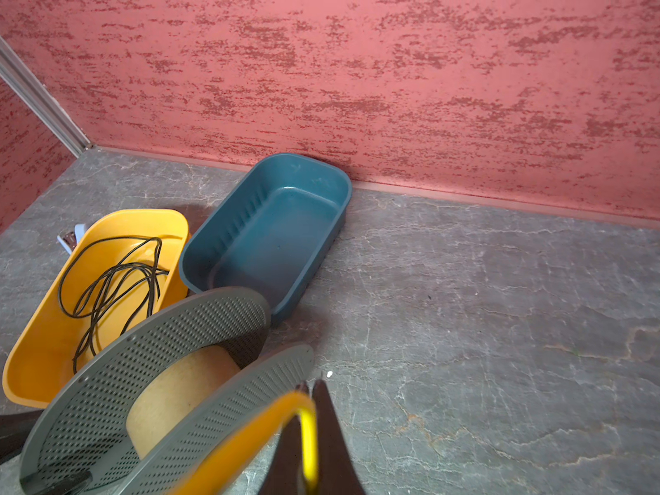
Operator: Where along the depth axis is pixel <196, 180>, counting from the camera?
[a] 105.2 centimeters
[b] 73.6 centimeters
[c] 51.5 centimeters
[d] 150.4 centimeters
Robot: [c] 51.5 centimeters
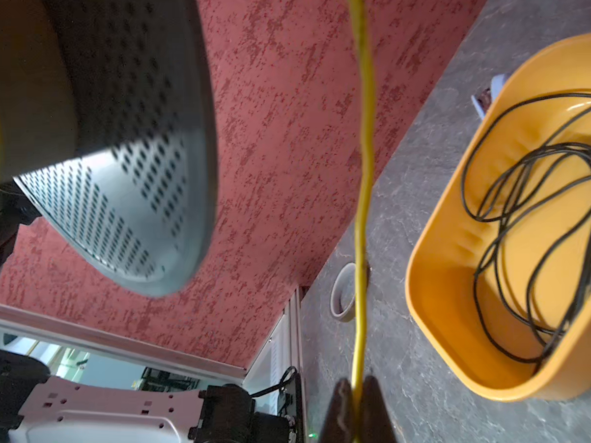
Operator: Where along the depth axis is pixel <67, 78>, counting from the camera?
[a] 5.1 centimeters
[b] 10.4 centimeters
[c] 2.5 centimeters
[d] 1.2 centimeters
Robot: [b] 10.4 centimeters
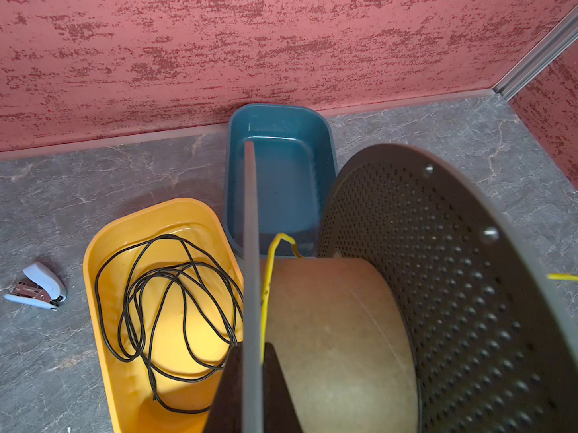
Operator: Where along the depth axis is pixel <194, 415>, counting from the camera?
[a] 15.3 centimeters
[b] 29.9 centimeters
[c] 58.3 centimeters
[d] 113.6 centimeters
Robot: [b] 29.9 centimeters
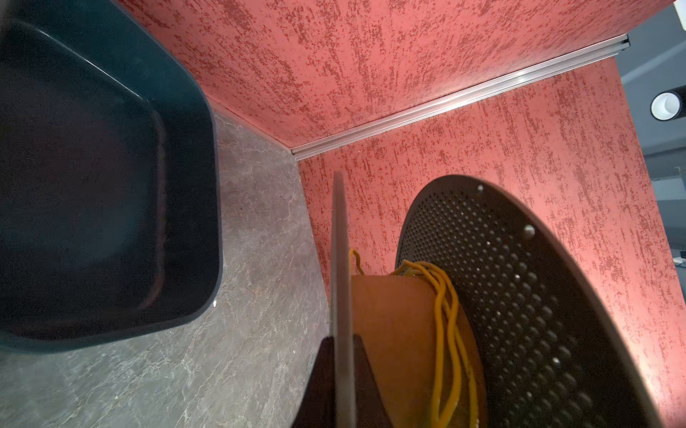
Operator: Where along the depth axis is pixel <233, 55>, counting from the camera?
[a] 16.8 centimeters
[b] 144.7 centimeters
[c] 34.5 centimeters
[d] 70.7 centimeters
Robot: [c] 34.5 centimeters
